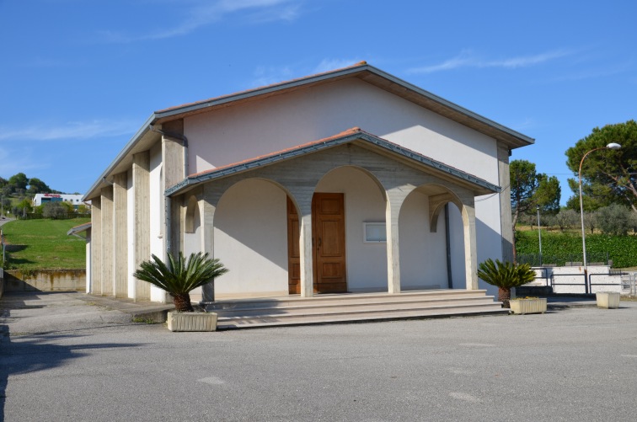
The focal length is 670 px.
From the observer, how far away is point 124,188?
2197 cm

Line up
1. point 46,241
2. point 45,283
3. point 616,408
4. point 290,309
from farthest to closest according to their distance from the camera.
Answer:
point 46,241, point 45,283, point 290,309, point 616,408

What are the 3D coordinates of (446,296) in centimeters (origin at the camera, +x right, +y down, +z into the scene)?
(294, 196, 1536)

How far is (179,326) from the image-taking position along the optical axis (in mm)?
12164

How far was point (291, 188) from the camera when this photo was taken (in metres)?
14.3

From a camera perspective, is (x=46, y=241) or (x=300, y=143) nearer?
(x=300, y=143)

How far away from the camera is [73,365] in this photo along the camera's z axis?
8.18 meters

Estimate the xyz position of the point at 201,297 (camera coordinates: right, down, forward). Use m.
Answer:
(-2.45, 1.83, 14.04)

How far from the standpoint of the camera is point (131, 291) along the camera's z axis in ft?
67.6

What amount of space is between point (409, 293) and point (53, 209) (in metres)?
72.9

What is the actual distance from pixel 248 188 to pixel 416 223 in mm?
4728

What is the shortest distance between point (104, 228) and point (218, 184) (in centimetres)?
1259

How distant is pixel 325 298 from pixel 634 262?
37.9 meters

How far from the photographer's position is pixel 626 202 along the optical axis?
5066cm

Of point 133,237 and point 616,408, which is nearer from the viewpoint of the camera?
point 616,408

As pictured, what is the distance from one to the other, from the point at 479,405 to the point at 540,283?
26835mm

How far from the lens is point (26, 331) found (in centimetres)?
1235

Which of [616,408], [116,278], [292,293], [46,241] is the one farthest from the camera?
[46,241]

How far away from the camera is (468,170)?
18.4 m

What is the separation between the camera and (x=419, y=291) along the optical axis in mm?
15430

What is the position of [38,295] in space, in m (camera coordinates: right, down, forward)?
(-12.11, 3.64, 28.84)

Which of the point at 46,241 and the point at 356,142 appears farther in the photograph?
the point at 46,241

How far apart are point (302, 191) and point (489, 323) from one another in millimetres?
4776
